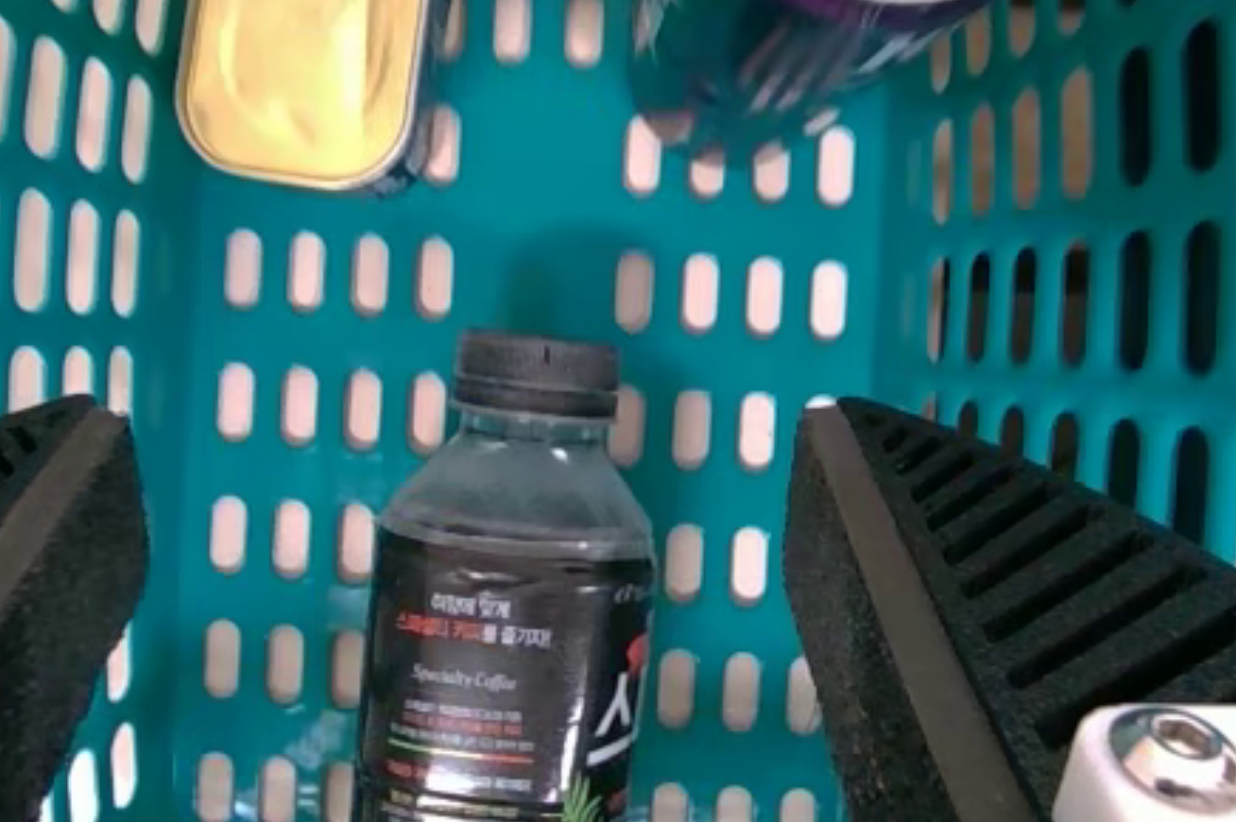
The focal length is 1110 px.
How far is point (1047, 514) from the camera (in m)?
0.096
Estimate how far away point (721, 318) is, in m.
0.310
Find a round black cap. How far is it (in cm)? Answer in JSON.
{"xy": [506, 372], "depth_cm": 25.4}
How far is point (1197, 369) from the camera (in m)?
0.181
